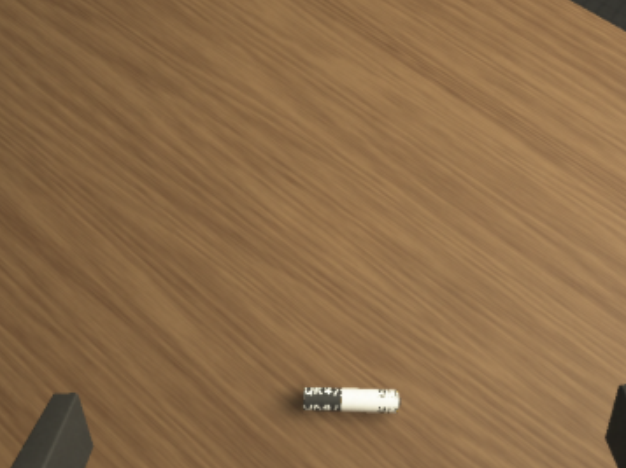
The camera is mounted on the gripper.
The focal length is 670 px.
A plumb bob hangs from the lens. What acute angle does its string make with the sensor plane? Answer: 66 deg.
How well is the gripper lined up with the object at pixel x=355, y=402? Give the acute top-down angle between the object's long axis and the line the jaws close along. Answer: 2 deg.
